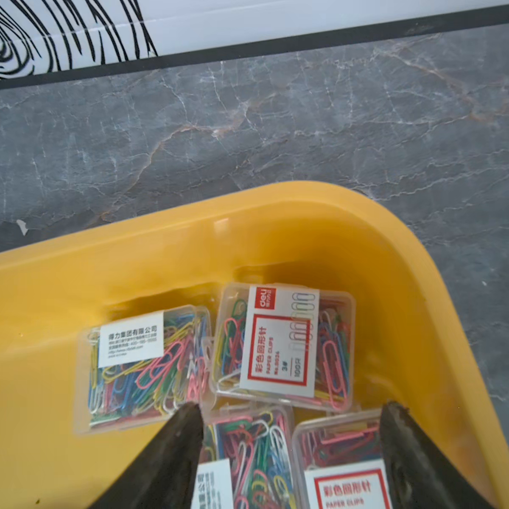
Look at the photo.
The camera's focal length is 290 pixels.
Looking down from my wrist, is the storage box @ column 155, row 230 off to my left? Yes
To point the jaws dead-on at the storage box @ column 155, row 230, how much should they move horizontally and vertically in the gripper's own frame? To center the storage box @ column 155, row 230 on the tool axis, the gripper moves 5.3cm to the left and 4.6cm up.
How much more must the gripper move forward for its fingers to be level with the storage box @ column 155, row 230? Moving straight along its axis, the tool tip reaches the level of the storage box @ column 155, row 230 after 3.9cm.
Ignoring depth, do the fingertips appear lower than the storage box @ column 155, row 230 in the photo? Yes.
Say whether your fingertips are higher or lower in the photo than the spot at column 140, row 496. The fingertips are higher in the photo.
